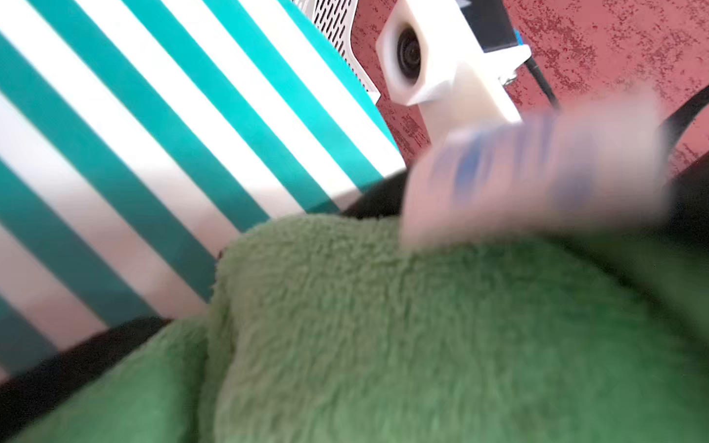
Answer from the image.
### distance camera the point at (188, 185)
Approx. 101 millimeters

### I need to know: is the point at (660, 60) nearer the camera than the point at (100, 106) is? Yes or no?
No

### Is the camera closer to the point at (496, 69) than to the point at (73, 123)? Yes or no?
No

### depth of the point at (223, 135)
Approx. 108 millimeters

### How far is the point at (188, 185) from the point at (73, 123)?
Approx. 31 millimeters

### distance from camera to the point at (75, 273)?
Approx. 86 millimeters

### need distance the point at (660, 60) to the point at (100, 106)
Approx. 603 millimeters

